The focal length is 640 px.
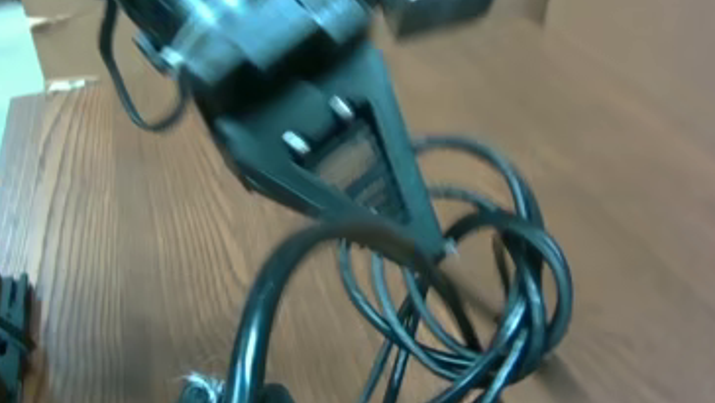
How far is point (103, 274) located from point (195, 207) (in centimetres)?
12.8

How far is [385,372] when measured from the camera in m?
0.52

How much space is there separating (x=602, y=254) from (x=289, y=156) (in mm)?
487

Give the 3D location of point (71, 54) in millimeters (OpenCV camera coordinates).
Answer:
(-413, -214, 868)

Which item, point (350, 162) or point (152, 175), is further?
point (152, 175)

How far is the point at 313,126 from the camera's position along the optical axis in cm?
23.2

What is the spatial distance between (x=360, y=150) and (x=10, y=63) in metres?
3.16

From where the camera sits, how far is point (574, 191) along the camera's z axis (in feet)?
2.35

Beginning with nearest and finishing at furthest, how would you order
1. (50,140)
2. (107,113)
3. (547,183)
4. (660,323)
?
(660,323)
(547,183)
(50,140)
(107,113)

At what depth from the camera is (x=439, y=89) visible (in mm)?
887

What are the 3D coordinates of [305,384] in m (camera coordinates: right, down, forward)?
(-0.042, 0.144, 0.511)

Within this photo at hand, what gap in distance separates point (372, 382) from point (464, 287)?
0.460 feet

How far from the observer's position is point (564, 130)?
810mm

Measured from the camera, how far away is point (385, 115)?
0.24 metres

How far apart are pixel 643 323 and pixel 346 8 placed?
46.1 cm

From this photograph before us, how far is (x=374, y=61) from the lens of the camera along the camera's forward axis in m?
0.24

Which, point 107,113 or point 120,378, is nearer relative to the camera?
point 120,378

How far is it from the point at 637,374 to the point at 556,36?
625 mm

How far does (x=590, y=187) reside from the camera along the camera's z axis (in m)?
0.72

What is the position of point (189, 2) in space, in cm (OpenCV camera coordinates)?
(-6.4, -7.6, 23.6)

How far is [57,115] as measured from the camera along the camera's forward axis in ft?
2.70

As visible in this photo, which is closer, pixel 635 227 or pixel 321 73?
pixel 321 73

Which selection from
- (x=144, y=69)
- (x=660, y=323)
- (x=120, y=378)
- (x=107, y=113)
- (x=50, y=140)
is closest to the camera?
(x=120, y=378)
